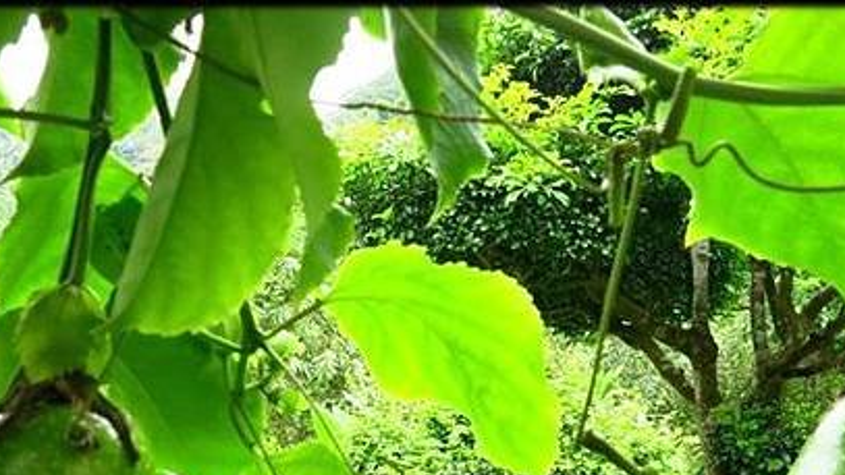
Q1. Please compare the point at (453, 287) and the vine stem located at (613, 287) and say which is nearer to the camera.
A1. The vine stem located at (613, 287)

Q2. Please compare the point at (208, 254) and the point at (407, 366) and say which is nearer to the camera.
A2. The point at (208, 254)

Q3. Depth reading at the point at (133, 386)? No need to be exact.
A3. 719 mm

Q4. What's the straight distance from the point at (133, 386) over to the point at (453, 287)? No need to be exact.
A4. 141 mm

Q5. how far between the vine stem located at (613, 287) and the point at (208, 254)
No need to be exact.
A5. 120 mm

